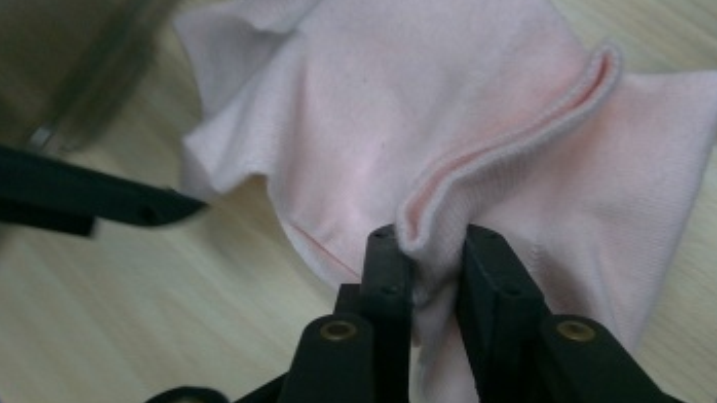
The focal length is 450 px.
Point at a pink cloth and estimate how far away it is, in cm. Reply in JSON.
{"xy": [422, 110], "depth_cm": 9.9}
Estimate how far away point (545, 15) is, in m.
0.092
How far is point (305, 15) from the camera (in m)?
0.103
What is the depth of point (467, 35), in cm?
9.5
